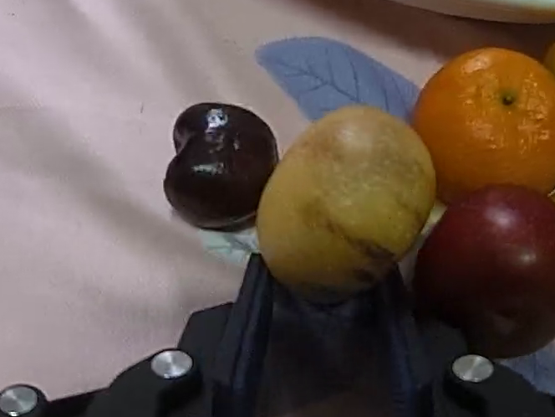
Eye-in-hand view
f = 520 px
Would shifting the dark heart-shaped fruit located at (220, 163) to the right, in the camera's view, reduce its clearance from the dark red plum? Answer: Yes
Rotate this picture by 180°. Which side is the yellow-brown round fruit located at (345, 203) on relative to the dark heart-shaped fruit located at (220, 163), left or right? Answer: Left
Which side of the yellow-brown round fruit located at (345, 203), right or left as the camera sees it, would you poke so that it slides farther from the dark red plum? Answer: Right
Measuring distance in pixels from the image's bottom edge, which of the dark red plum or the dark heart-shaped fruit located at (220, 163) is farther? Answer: The dark heart-shaped fruit
